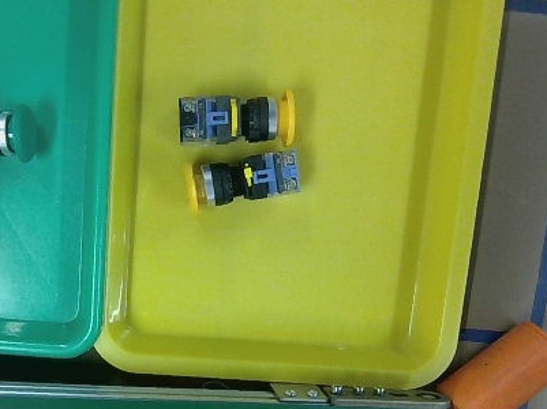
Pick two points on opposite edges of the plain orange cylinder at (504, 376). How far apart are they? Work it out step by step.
Physical size ≈ 4.6 cm
Edge pixels: (484, 349), (524, 402)
Size in the image = √((524 − 484)² + (402 − 349)²) = 66 px
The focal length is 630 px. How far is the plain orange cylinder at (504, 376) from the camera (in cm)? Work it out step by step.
Distance from the camera = focal length × physical size ÷ size in the image = 630 × 4.6 ÷ 66 = 43.9 cm
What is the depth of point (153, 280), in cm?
47.2
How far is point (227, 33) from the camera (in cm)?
44.4
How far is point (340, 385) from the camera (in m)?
0.46
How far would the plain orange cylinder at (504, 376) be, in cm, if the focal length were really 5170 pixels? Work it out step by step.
Distance from the camera = focal length × physical size ÷ size in the image = 5170 × 4.6 ÷ 66 = 360.3 cm
